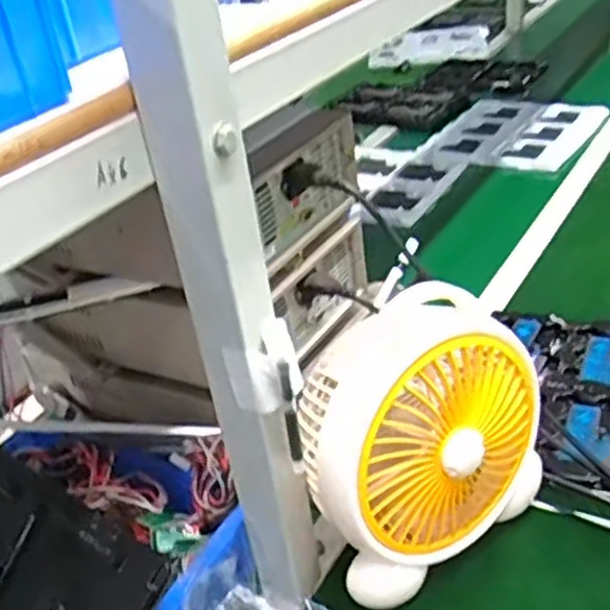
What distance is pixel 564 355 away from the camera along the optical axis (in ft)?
2.914

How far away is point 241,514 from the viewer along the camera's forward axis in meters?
0.596

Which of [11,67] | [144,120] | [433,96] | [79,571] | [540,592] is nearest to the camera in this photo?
[11,67]

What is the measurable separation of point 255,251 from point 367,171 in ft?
3.240

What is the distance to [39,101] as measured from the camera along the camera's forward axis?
0.391 m

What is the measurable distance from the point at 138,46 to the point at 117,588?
1.153ft

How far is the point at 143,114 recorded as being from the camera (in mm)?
436

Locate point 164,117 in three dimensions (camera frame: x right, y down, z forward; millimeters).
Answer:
(-76, -101, 430)

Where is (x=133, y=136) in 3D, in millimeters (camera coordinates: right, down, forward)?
(-95, -93, 439)

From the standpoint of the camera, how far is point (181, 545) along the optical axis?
0.580 meters

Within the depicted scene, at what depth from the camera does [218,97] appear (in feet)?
1.422

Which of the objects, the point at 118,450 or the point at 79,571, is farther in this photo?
the point at 118,450

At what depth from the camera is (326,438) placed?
1.856 feet

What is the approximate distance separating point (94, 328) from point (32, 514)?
22.4 cm

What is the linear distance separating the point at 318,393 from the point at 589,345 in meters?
0.458

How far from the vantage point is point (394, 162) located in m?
1.490

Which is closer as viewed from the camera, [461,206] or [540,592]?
[540,592]

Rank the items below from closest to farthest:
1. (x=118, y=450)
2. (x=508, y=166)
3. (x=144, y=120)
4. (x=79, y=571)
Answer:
1. (x=144, y=120)
2. (x=79, y=571)
3. (x=118, y=450)
4. (x=508, y=166)

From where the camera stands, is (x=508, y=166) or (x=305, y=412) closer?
(x=305, y=412)

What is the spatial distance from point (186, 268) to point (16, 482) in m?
0.263

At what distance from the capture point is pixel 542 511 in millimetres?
682

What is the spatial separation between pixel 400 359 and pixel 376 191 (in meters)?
0.866

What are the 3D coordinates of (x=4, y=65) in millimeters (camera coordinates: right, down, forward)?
(-139, -110, 372)
